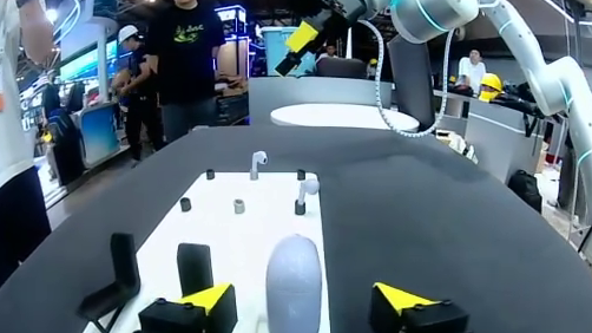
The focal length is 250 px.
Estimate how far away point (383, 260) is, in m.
0.182
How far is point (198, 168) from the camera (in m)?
0.372
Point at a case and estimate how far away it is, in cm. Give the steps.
Position in the image: (294, 283)
Opposite edges: (265, 293), (321, 293)
Span in pixels = 321 - 265 = 56 px
Real span ~ 2.2 cm
Depth = focal length * real span / span in pixels = 250 * 2.2 / 56 = 9.8 cm
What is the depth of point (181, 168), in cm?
37.1
